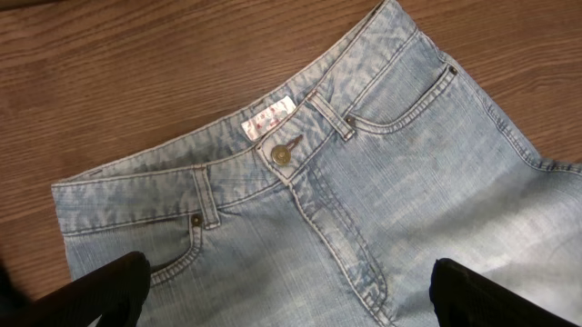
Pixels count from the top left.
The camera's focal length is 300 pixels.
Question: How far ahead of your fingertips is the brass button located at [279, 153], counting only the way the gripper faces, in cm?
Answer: 16.9

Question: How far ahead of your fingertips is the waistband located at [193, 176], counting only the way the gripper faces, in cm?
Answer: 15.6

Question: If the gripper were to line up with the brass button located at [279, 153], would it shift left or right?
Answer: left

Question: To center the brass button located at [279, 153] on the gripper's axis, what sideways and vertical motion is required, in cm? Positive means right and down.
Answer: (-1.1, 3.5)

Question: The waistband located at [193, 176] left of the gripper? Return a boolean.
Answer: true

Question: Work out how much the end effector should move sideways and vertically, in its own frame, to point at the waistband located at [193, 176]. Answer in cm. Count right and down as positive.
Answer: (-8.6, 5.1)

